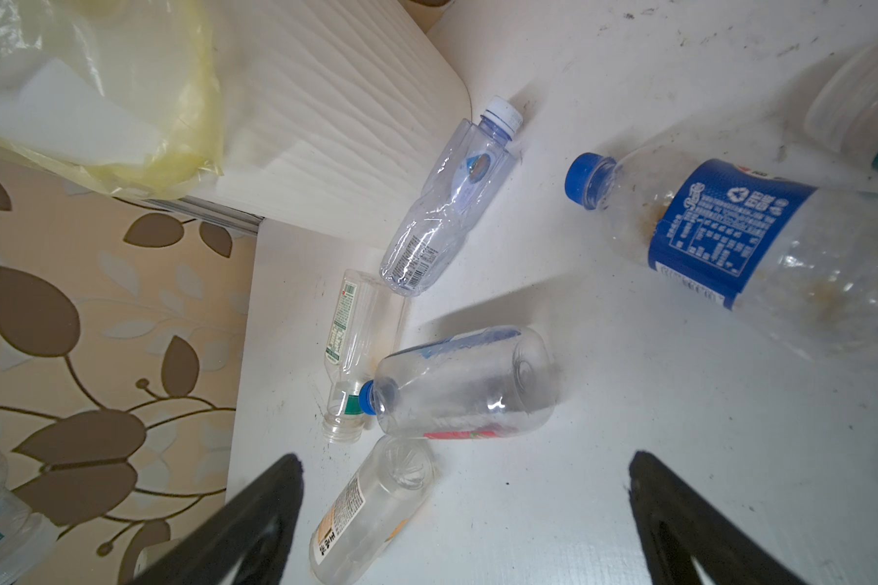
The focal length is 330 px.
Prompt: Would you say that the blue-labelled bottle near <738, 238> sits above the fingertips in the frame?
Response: Yes

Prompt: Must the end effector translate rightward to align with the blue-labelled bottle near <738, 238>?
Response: Yes

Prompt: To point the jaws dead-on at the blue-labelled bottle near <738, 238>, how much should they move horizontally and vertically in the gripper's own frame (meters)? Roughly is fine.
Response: 0.11 meters to the right, then 0.04 meters up

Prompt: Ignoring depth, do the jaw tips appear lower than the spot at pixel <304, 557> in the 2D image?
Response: No

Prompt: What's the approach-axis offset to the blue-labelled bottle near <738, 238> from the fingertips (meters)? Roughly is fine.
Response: About 0.07 meters

